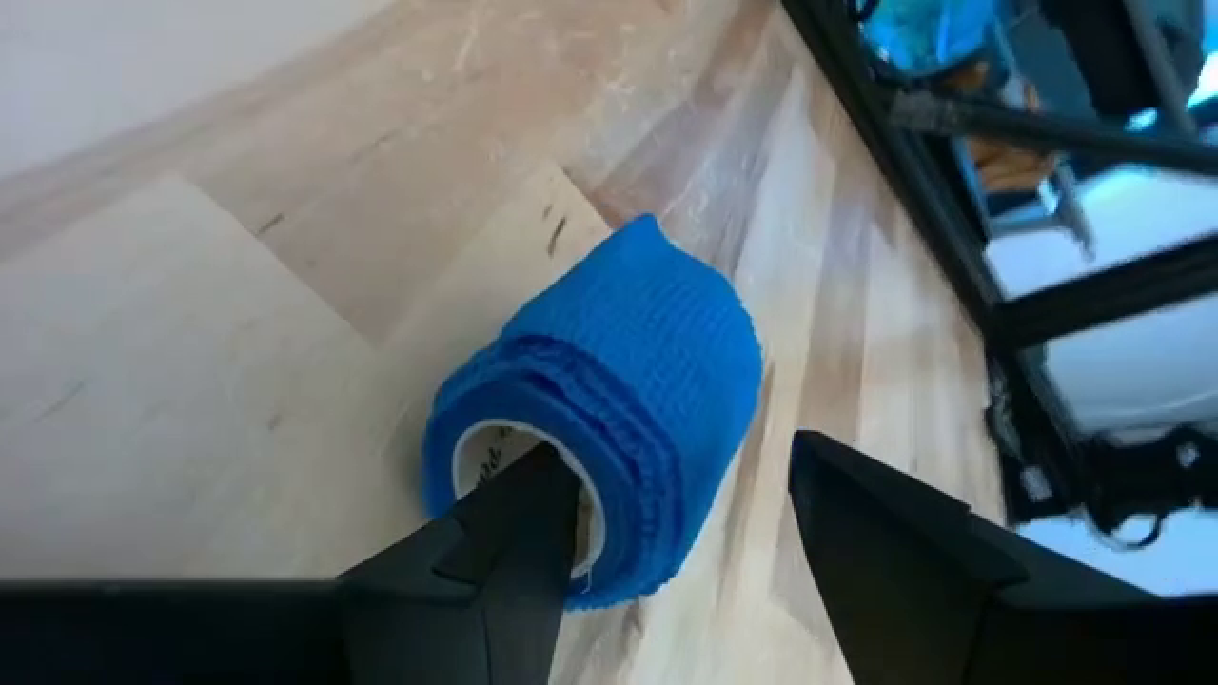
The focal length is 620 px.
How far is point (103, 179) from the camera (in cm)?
9.4
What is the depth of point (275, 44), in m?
0.122
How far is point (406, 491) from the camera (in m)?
0.115
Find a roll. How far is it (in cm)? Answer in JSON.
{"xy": [615, 373], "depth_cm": 9.1}
